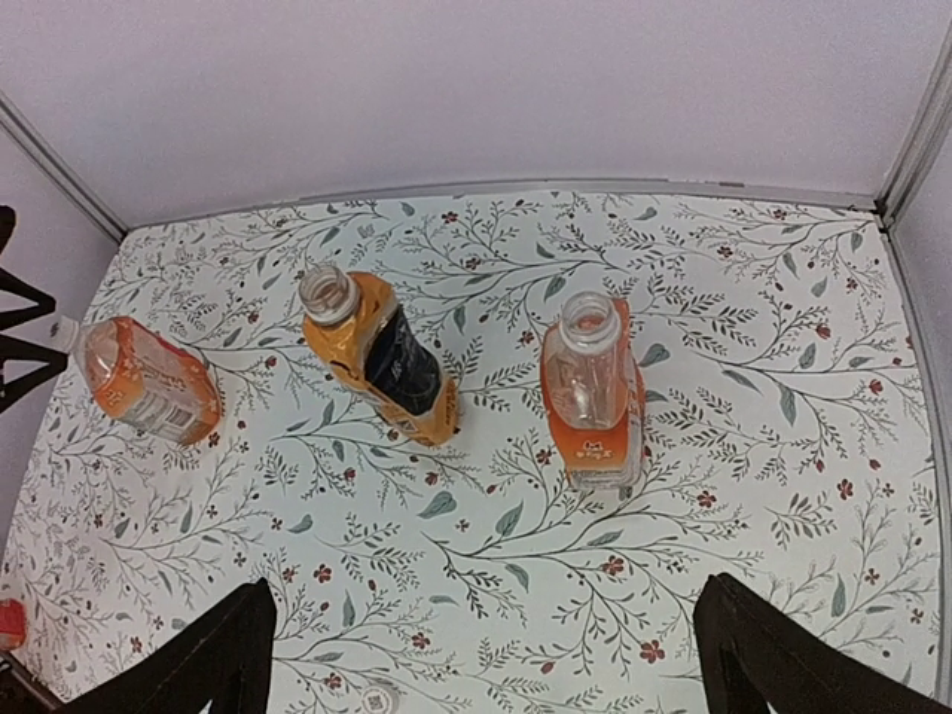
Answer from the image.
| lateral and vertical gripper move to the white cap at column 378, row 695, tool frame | Left: 0.081 meters; down: 0.306 meters. |
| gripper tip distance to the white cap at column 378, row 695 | 0.342 meters. |
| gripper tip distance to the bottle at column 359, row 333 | 0.202 meters. |
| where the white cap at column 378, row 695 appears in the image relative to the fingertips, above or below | Below. |
